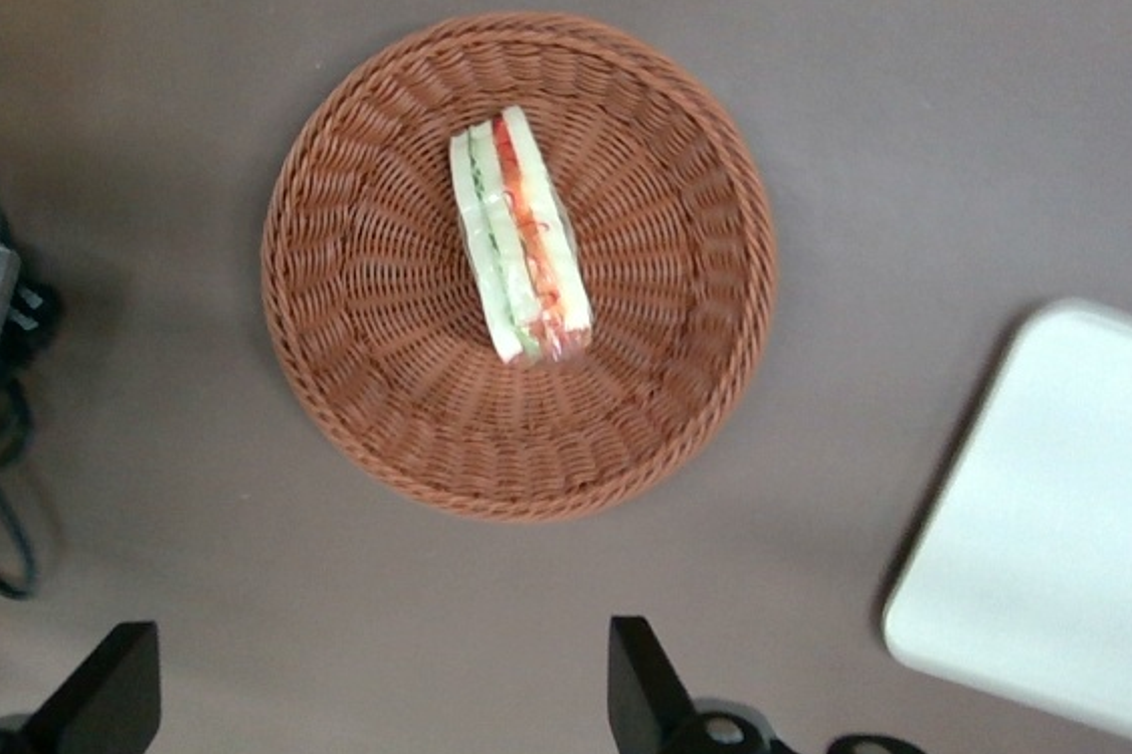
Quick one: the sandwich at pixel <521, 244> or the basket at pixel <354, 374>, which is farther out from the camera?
The basket

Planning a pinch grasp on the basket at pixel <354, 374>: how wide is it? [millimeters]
298 mm

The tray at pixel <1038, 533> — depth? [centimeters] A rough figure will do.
53 cm

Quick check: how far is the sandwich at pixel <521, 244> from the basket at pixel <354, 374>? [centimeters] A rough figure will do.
16 cm

